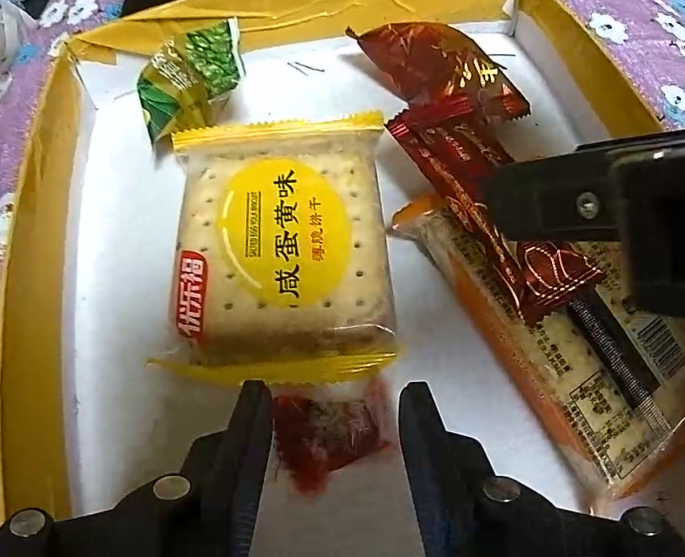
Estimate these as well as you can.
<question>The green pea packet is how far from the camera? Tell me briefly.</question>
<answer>About 17.4 cm.</answer>
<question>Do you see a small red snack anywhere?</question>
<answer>Yes.</answer>
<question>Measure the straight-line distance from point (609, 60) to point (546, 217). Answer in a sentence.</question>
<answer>It comes to 12.2 cm.</answer>
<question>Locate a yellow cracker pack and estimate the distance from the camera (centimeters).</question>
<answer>(284, 243), 15.3 cm</answer>
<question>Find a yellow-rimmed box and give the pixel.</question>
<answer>(38, 227)</answer>
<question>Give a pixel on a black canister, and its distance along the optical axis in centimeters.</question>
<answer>I can't spot any black canister.</answer>
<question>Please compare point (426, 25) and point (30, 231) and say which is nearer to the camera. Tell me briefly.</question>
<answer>Point (30, 231), by the look of it.</answer>
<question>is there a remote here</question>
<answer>No.</answer>
